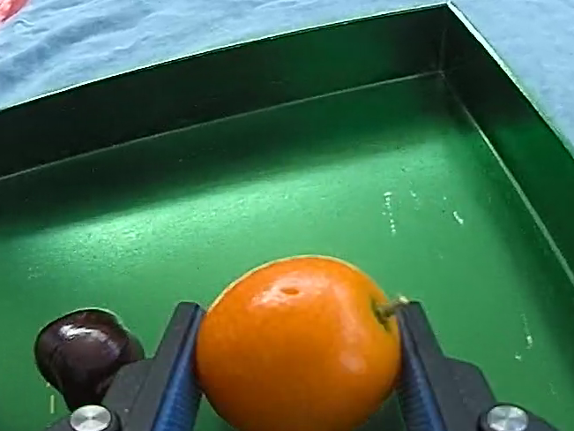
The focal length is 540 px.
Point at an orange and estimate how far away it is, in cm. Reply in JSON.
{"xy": [301, 341], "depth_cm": 9.3}
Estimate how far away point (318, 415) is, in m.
0.092
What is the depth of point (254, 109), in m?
0.209
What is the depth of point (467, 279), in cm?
15.1
